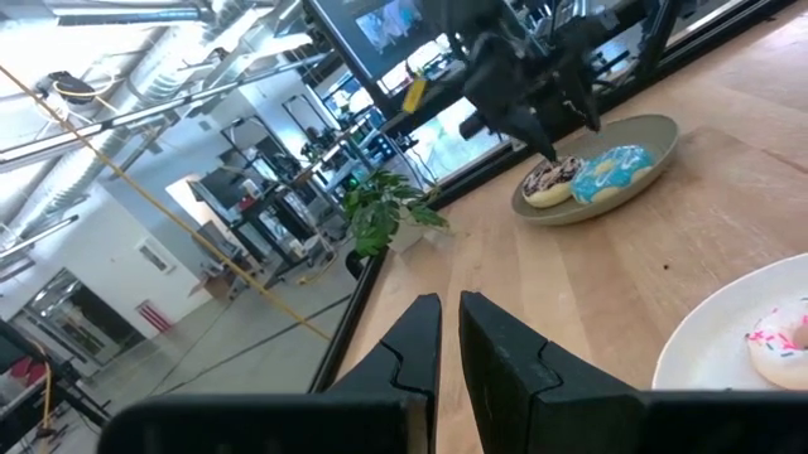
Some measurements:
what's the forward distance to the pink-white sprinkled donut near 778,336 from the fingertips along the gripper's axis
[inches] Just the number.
3.0
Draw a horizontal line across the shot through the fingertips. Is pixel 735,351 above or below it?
below
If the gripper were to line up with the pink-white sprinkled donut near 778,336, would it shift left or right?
right
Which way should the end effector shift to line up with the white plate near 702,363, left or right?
right
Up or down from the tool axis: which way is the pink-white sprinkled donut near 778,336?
down
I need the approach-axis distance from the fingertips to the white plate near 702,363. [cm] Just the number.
9.2
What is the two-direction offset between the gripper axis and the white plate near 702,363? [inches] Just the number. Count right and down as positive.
[6.1, 3.6]
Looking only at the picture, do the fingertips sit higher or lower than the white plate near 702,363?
higher
